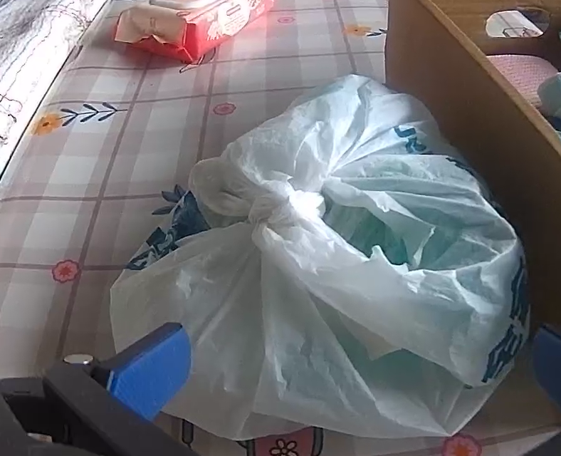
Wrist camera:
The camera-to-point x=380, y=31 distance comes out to 23.8 in.
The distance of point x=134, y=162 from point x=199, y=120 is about 3.1 in.
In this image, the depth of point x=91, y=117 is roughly 19.6 in.
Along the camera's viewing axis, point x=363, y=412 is 8.5 in out.
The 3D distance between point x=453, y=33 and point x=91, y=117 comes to 13.7 in.
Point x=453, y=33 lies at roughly 13.2 in from the camera.
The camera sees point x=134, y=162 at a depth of 17.5 in.
